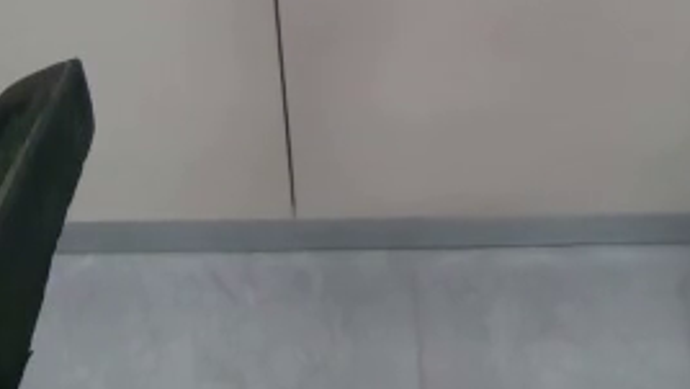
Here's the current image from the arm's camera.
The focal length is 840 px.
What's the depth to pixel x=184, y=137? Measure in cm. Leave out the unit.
79
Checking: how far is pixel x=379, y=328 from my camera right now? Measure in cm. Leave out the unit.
93
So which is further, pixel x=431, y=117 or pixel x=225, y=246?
pixel x=225, y=246
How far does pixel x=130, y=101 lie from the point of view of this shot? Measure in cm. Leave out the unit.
75
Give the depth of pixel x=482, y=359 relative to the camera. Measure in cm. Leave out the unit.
90
